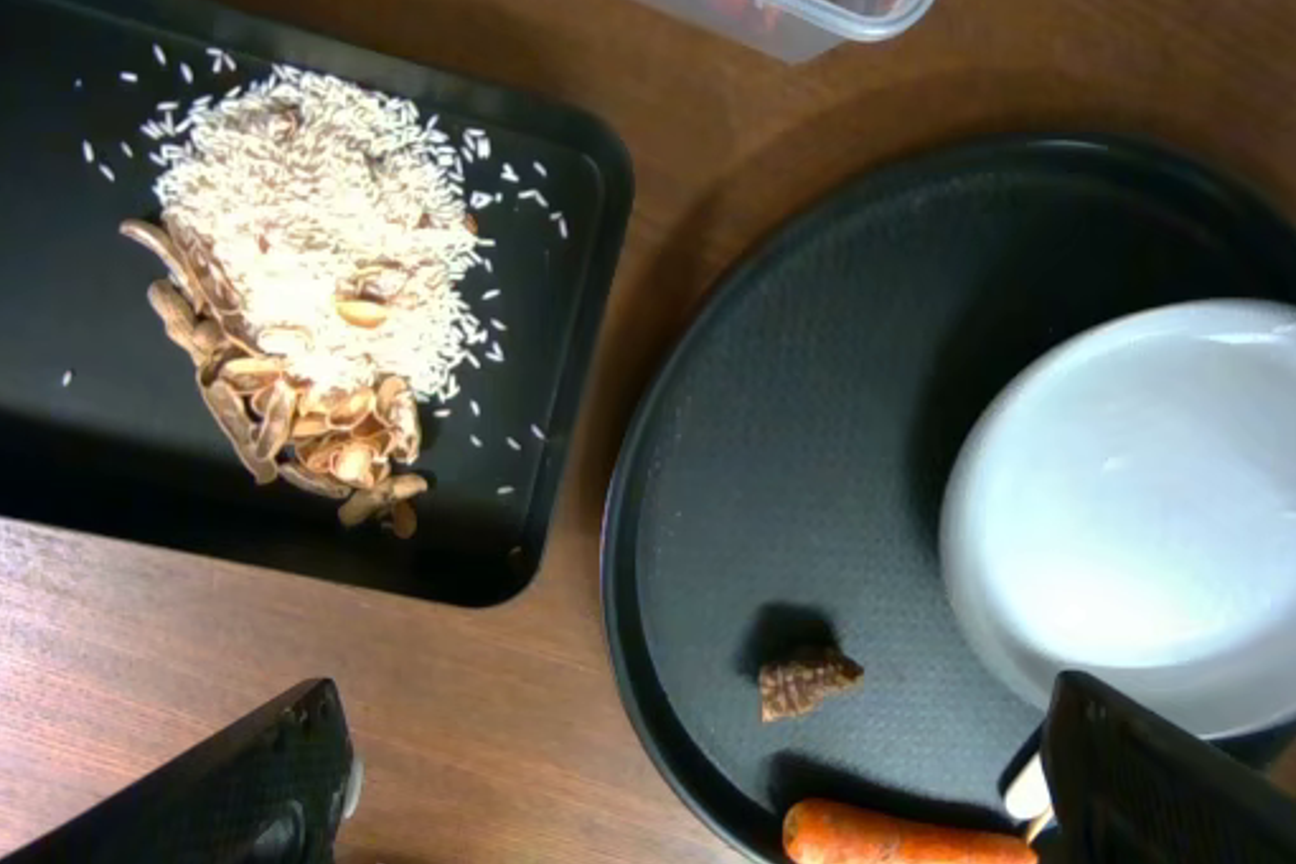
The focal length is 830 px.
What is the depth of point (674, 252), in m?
0.33
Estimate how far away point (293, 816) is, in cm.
8.3
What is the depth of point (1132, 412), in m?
0.35
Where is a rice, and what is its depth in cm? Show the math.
Position in the image: (303, 186)
Edges: (249, 88), (402, 375)
Apparent span = sqrt((402 - 249)^2 + (375 - 88)^2) = 325 px
Real span ≈ 11.7 cm
Distance = focal length * real span / apparent span = 830 * 11.7 / 325 = 29.9 cm
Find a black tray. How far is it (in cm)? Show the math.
Position in the image: (95, 453)
Edges: (176, 546), (279, 22)
Apparent span = sqrt((279 - 176)^2 + (546 - 22)^2) = 534 px
Real span ≈ 19.9 cm
Distance = focal length * real span / apparent span = 830 * 19.9 / 534 = 30.9 cm
